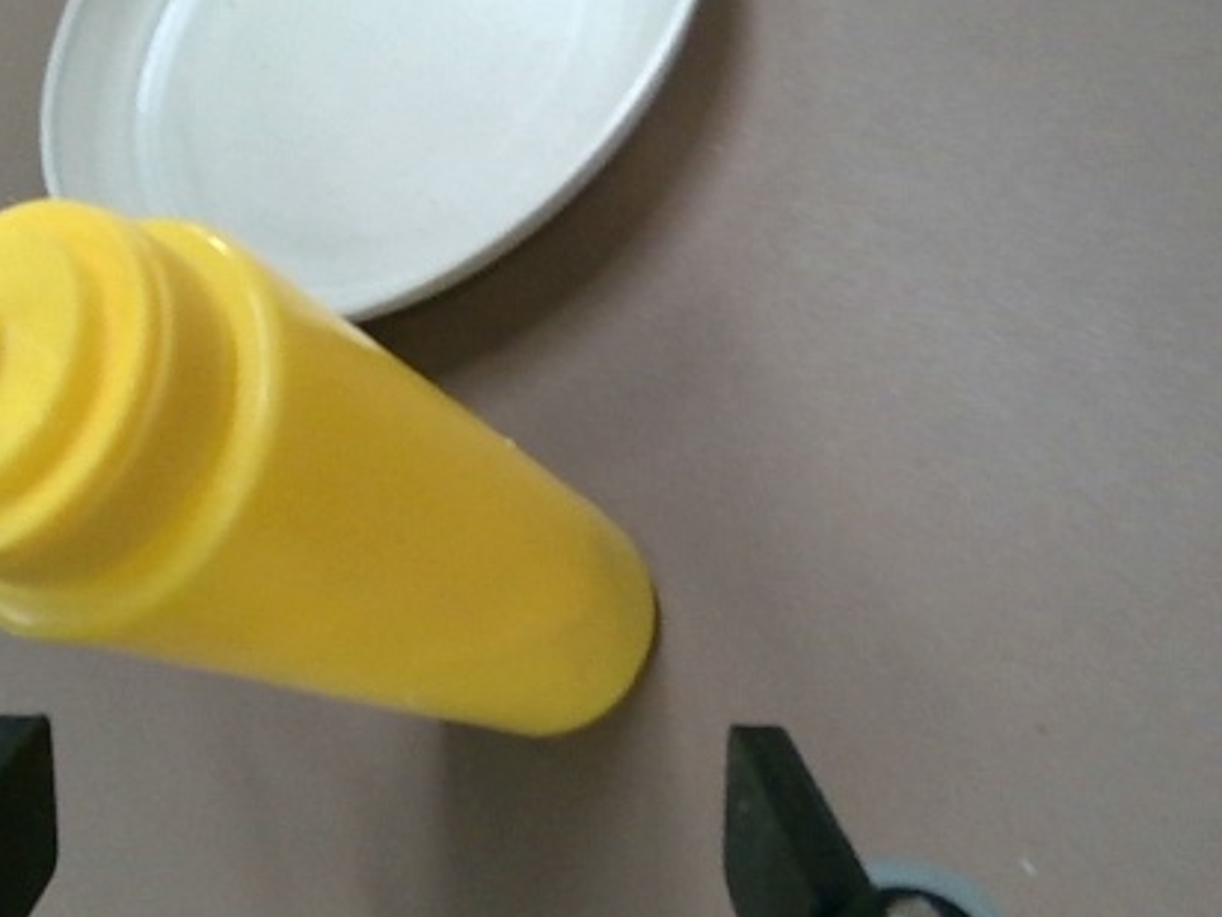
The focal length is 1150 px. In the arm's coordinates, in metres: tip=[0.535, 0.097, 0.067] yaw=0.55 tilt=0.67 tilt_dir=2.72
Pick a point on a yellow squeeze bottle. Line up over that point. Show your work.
Yellow squeeze bottle: pixel (155, 458)
Spot straight below the gripper: (565, 771)
Offset right in the picture ≈ 0.013 m (measured in the arm's xy plane; from this camera angle, the point appears left of the landing spot)
Offset up in the picture ≈ 0.020 m
Picture right, in the arm's axes = (cos(yaw), sin(yaw)) = (cos(0.55), sin(0.55)) = (0.853, 0.523)
Picture up, in the arm's axes = (-sin(yaw), cos(yaw)) = (-0.523, 0.853)
Move = offset right × picture right + offset up × picture up = 0.013 × (0.853, 0.523) + 0.020 × (-0.523, 0.853) = (0.001, 0.024) m
Goal = tip + move = (0.535, 0.097) + (0.001, 0.024) = (0.536, 0.121) m
Length of the move = √(0.001² + 0.024²) = 0.024 m
Lined up to begin with (within 0.02 m)? 0.024 ≥ 0.02, so no
